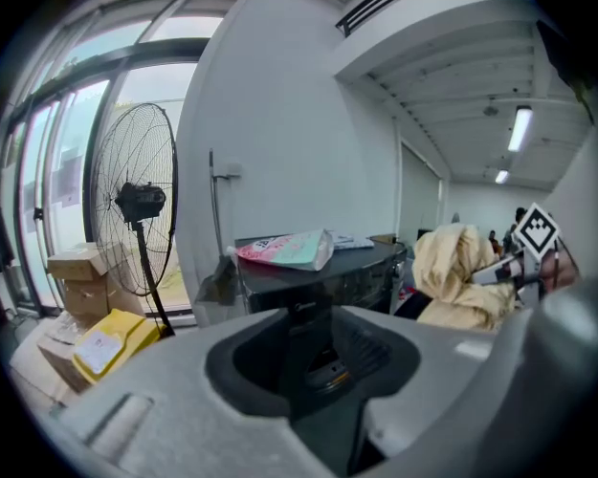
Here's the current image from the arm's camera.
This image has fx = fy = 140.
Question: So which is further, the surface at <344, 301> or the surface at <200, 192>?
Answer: surface at <200, 192>

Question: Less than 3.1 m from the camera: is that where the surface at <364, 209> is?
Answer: yep

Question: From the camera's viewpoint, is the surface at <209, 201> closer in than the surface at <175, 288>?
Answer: yep

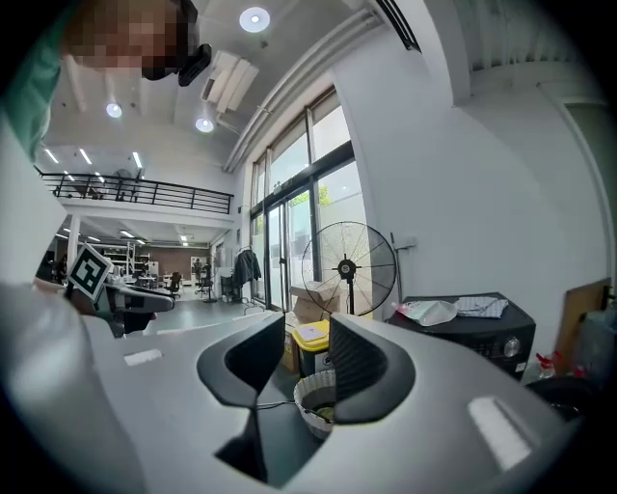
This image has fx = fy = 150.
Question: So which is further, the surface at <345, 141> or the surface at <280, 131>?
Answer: surface at <280, 131>

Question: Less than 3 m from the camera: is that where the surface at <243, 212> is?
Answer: nope

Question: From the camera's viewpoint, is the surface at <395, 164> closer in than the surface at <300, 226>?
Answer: yep

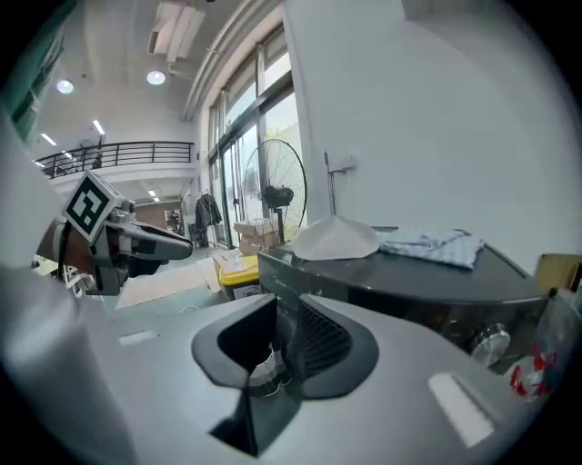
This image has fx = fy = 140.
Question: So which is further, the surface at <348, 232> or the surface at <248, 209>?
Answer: surface at <248, 209>

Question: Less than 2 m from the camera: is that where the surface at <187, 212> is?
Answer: nope

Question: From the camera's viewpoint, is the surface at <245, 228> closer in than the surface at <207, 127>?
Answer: yep

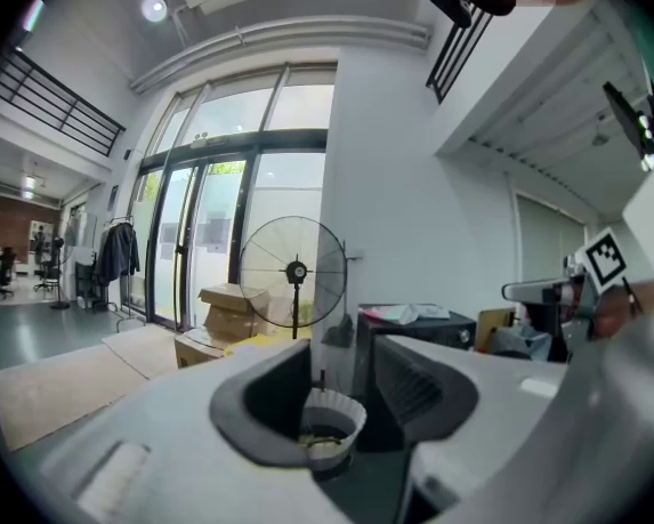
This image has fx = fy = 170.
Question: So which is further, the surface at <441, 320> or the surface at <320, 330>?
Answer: surface at <320, 330>

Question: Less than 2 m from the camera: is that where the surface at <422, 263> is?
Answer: yep

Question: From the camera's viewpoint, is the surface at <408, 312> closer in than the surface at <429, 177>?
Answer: yep

